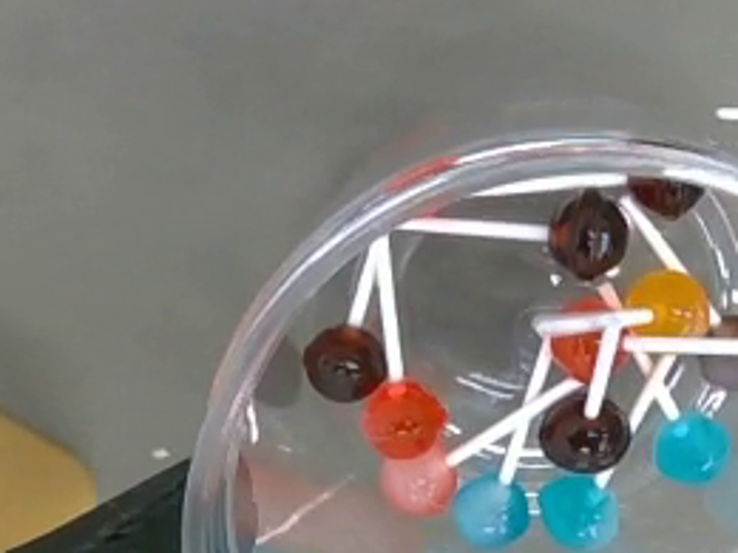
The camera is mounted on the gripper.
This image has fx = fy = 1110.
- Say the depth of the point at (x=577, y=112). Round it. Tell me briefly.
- The distance from the camera to the point at (x=577, y=112) is 22 centimetres.
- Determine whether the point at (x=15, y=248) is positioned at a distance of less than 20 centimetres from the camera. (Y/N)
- N
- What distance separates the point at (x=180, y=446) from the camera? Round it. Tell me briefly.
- The point at (x=180, y=446) has a depth from the camera of 25 centimetres.
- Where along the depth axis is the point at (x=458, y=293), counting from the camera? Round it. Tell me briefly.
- From where the picture was taken, the point at (x=458, y=293) is about 23 centimetres away.
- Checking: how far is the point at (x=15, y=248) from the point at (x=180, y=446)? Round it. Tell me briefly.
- The Euclidean distance from the point at (x=15, y=248) to the point at (x=180, y=446) measures 5 centimetres.
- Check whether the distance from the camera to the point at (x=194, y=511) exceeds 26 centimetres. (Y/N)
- N
